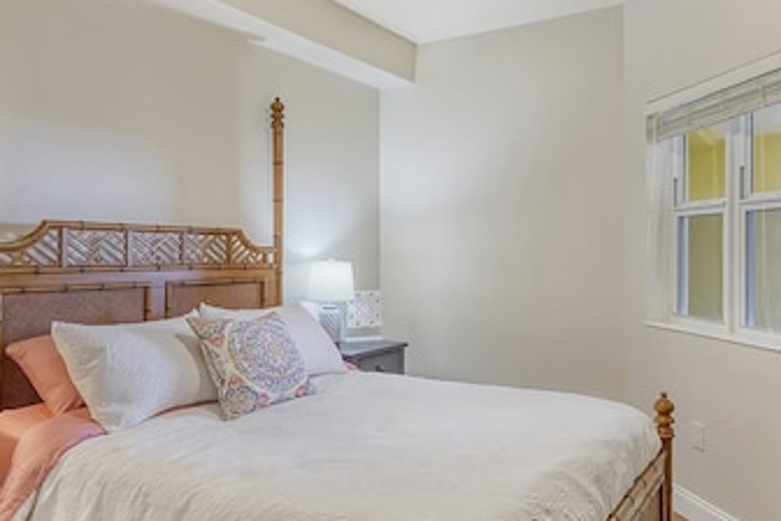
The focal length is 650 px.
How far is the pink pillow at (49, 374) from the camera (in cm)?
243.9
